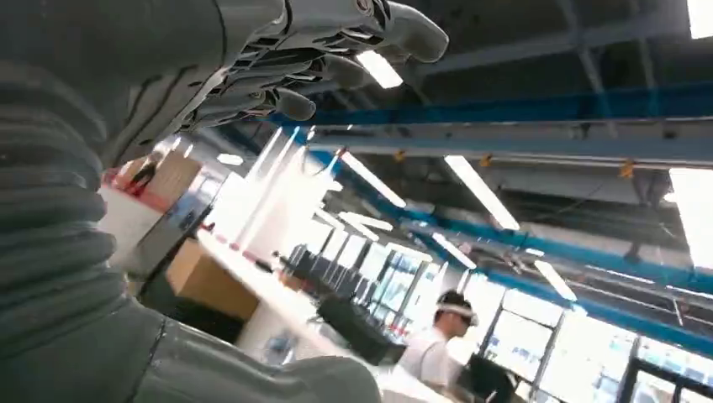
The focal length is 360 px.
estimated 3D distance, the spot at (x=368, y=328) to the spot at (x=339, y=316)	57 mm
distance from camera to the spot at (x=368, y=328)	578 mm
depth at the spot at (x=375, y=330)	576 mm
